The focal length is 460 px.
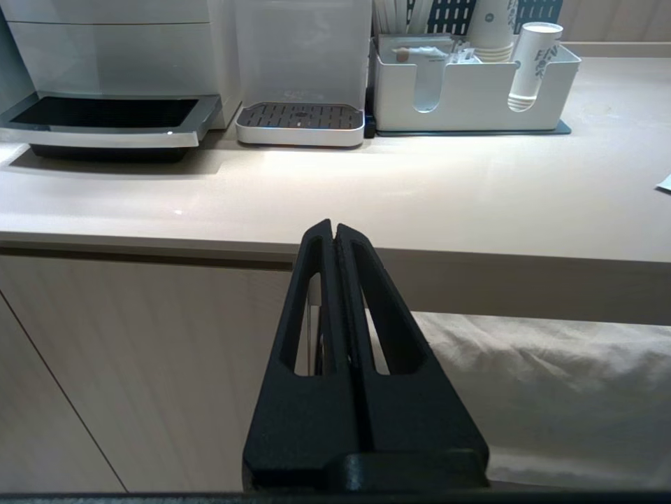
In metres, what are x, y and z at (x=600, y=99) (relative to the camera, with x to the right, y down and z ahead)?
(0.459, -0.266, 0.834)

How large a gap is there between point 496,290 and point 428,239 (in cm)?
10.2

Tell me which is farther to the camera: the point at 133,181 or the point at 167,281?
the point at 133,181

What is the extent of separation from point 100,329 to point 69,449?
432 mm

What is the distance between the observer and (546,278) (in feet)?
1.697

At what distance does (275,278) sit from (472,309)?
0.238 meters

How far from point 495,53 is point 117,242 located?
0.589 metres

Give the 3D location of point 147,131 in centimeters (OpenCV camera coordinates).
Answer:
(-24.5, -15.7, 57.0)

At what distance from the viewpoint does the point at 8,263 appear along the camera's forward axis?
0.523m

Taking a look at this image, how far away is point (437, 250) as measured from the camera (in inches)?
19.56

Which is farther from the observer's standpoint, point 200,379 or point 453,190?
point 200,379

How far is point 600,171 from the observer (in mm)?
640

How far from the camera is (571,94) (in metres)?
0.849

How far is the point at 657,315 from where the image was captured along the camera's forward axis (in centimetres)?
55.3

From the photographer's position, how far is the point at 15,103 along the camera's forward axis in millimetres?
678

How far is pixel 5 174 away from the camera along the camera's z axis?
59.0cm

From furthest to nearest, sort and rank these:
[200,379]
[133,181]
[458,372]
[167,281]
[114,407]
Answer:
[458,372]
[114,407]
[200,379]
[133,181]
[167,281]

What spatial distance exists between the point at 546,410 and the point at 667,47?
2.620 ft

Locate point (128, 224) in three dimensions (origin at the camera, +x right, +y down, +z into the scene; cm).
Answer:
(-24.4, -3.3, 51.1)

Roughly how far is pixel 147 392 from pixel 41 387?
19.1 cm

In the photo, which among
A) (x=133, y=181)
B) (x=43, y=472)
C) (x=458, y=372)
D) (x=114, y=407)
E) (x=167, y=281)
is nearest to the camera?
(x=167, y=281)

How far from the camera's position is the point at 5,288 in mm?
553

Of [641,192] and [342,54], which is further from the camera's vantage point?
[342,54]
